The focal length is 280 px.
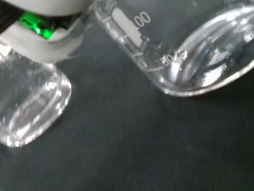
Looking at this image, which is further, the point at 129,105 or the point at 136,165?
the point at 129,105

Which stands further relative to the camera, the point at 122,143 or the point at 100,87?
the point at 100,87

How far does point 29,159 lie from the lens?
17.1 cm

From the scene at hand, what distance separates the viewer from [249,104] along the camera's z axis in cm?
10.6

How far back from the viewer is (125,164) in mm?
120

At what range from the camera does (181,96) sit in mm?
131

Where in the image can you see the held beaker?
(192, 48)

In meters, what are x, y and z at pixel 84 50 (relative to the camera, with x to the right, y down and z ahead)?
(-0.038, -0.041, 0.256)

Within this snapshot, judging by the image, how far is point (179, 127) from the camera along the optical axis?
11.7cm

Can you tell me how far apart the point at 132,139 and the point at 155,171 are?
0.96 inches

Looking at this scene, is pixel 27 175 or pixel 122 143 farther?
pixel 27 175

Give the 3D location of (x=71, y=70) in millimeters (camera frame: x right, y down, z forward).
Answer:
(-47, -21, 239)

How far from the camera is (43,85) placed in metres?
0.190

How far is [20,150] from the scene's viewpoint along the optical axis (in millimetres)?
186

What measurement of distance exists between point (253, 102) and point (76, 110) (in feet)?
0.363

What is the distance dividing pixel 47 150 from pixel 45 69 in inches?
2.23

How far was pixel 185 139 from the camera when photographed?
0.111 metres

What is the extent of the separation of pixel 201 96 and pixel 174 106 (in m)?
0.013
